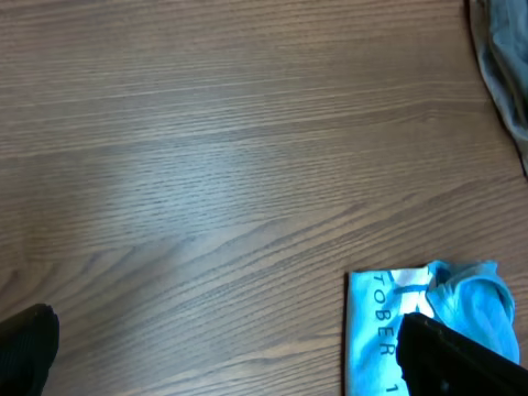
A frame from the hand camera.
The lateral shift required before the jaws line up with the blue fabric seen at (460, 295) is 22.8cm right.
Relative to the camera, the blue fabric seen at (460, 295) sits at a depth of 35.0cm.
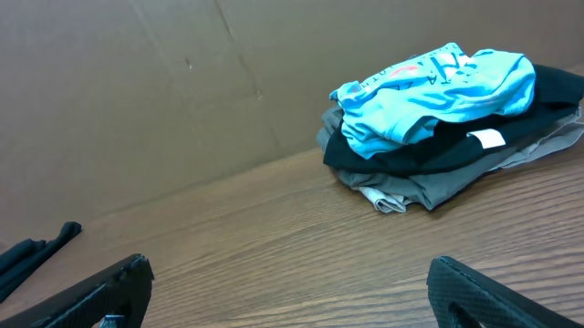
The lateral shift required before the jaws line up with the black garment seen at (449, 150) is 18.7cm right.
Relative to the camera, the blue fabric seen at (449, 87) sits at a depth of 34.9cm.
